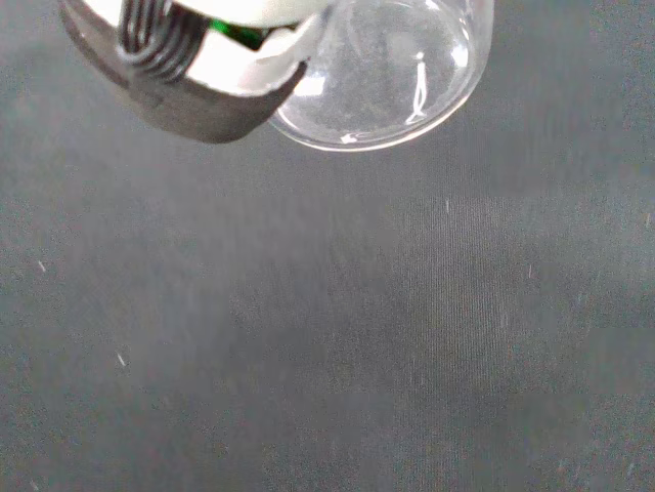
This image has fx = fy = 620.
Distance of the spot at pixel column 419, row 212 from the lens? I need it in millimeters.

Its depth is about 205 millimeters.

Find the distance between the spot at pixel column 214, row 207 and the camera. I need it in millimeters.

It's about 225 millimeters away.

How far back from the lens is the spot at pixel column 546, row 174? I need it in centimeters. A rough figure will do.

The spot at pixel column 546, row 174 sits about 20 centimeters away.

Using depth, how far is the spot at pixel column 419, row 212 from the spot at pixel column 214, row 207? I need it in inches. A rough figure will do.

3 inches

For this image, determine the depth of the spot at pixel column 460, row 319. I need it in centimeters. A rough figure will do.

Around 18 centimeters.

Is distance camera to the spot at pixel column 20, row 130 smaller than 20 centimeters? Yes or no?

No.

